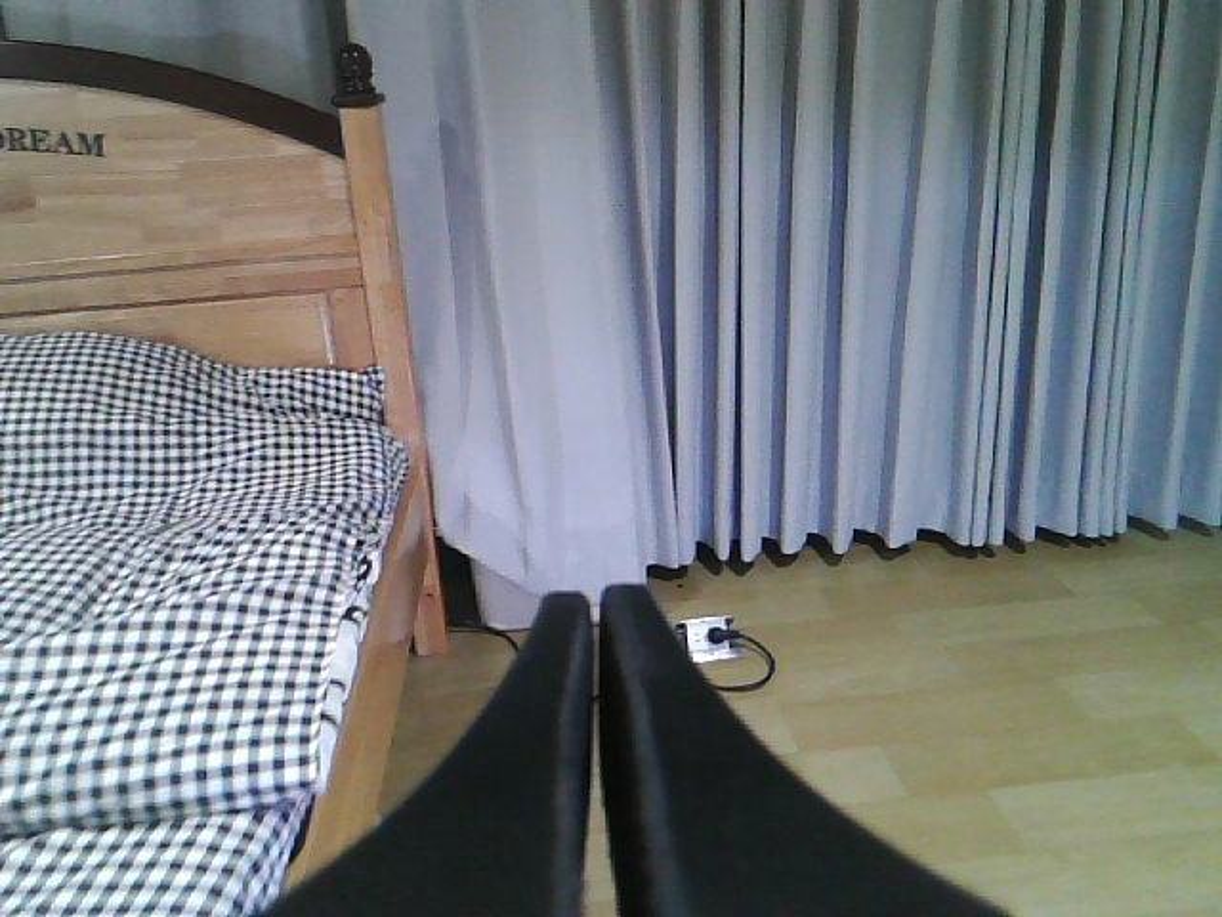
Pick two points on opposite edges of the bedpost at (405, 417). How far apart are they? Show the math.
Real span: about 111.4 cm
Edge pixels: (349, 44), (441, 651)
Apparent span = sqrt((441 - 349)^2 + (651 - 44)^2) = 614 px
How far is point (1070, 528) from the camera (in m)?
2.126
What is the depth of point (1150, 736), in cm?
155.7
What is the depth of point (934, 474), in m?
2.111
